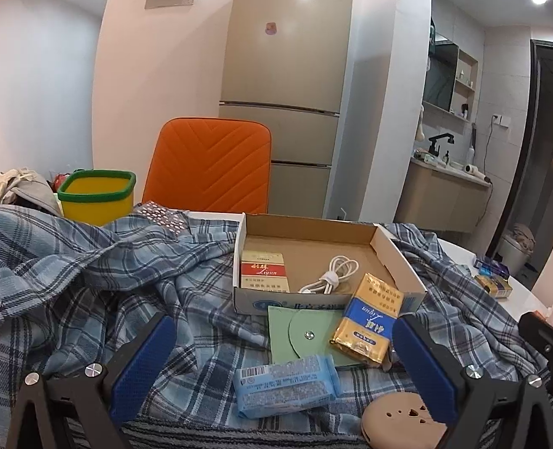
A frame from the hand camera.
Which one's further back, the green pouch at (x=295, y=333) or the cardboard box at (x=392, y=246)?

The cardboard box, it's more distant.

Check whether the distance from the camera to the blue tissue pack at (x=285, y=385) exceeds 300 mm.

no

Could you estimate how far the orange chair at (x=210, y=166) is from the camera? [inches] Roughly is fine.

Estimated at 27 in.

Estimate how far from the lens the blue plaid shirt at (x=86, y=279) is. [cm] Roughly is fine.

Looks like 17 cm.

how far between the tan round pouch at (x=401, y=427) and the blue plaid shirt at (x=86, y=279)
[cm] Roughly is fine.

Approximately 28 cm.

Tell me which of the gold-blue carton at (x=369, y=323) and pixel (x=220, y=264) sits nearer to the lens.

The gold-blue carton at (x=369, y=323) is closer.

